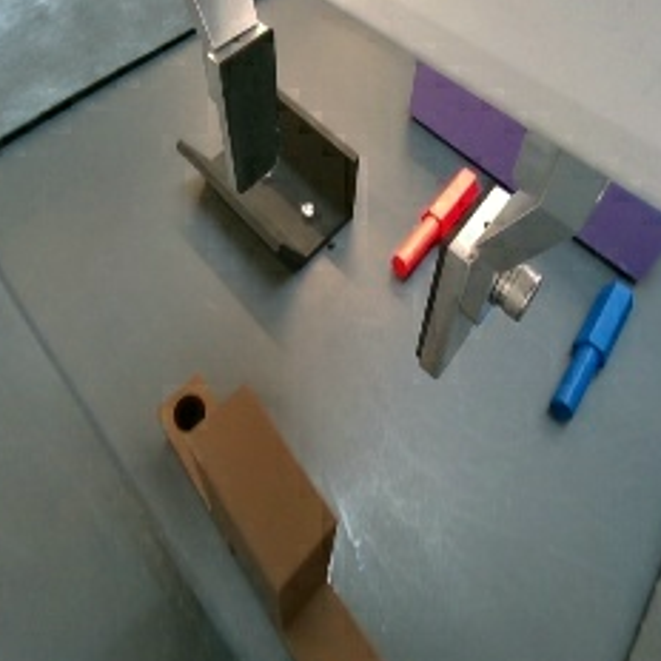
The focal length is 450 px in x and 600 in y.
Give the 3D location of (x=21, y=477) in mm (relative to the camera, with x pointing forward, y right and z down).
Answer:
(221, -159, 57)

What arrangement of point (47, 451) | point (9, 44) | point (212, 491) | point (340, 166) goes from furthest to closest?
1. point (9, 44)
2. point (340, 166)
3. point (47, 451)
4. point (212, 491)

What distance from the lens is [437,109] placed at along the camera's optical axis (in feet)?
1.364

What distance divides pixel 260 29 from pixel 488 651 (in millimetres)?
252

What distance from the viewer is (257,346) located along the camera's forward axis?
0.318m

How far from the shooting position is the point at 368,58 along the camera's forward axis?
0.482 metres

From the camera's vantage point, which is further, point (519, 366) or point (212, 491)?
point (519, 366)

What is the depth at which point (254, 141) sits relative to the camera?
0.159 metres

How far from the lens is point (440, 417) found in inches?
11.89

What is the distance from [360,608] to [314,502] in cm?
10.6

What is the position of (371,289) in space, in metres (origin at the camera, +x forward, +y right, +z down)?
(0.346, 0.032, -0.024)

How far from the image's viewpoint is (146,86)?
443 mm

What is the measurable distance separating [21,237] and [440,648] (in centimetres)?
37.8

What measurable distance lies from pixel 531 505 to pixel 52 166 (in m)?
0.433

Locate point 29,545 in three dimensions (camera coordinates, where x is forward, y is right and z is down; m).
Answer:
(0.200, -0.140, 0.075)

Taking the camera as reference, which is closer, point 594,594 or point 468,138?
point 594,594

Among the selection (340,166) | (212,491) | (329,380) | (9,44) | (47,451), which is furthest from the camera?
(9,44)

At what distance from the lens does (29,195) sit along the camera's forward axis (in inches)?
14.55

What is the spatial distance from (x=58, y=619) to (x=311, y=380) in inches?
6.91

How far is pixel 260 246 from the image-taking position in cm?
35.8

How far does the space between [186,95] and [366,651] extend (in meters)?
0.404

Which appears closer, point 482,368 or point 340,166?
point 482,368

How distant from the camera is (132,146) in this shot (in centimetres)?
40.2
